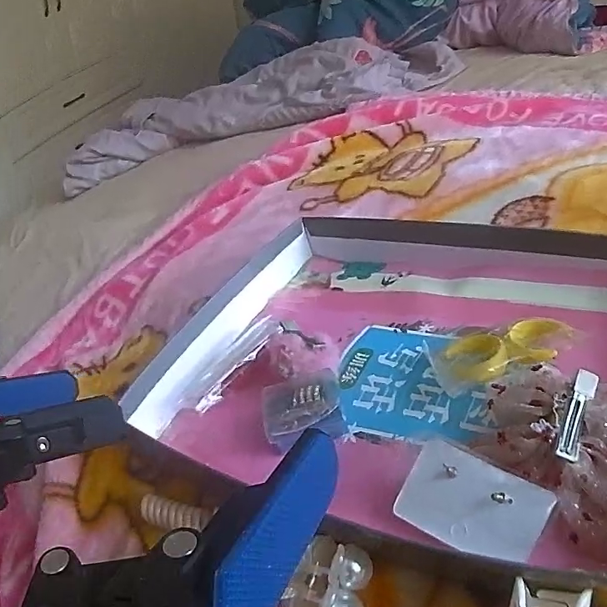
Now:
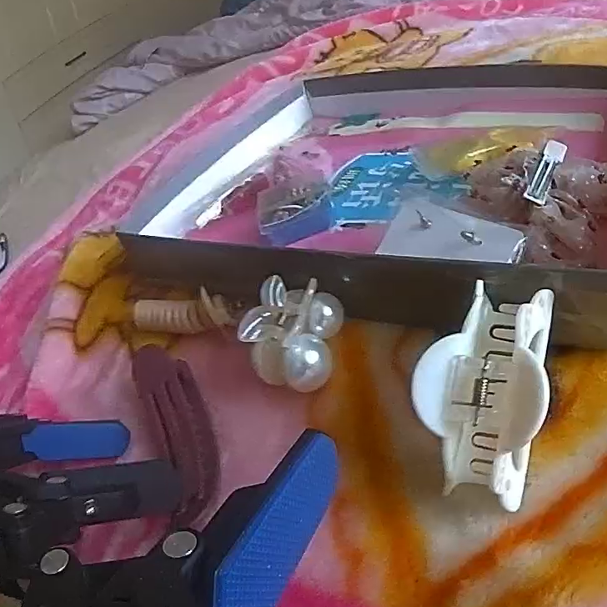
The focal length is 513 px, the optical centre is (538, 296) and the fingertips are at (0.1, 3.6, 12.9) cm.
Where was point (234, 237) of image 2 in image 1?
[240, 436]
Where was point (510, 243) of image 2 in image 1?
[542, 507]
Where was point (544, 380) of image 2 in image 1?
out of view
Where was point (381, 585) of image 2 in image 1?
out of view
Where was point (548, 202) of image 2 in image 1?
[580, 456]
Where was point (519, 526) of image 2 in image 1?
out of view
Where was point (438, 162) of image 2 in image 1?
[455, 369]
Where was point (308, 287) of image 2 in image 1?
[337, 553]
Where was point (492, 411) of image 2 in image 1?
out of view
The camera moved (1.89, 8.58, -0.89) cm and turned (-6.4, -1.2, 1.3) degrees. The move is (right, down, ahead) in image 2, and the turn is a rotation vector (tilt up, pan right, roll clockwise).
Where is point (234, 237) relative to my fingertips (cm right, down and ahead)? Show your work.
Match in image 1: (240, 436)
Lens distortion: too large to triangulate
Depth by eye ≈ 27.2 cm
Right of the camera ≈ -18.5 cm
Down from the camera ≈ -3.6 cm
Offset = (right, down, depth) - fingertips = (-18.5, -3.6, 27.2) - (0.1, 3.6, 12.9) = (-18.6, -7.2, 14.3) cm
Between the fingers? no
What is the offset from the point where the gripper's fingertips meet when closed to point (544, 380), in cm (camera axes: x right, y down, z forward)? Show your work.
Match in image 1: out of view, so can't triangulate
Depth by eye ≈ 13.9 cm
Right of the camera = (x - centre x) × depth / focal length = (544 - 538) × 13.9 / 513 = 0.2 cm
Down from the camera = (y - centre y) × depth / focal length = (380 - 296) × 13.9 / 513 = 2.3 cm
Offset = (right, down, depth) - fingertips = (0.2, 2.3, 13.9) - (0.1, 3.6, 12.9) = (0.1, -1.3, 1.0) cm
Between the fingers? maybe
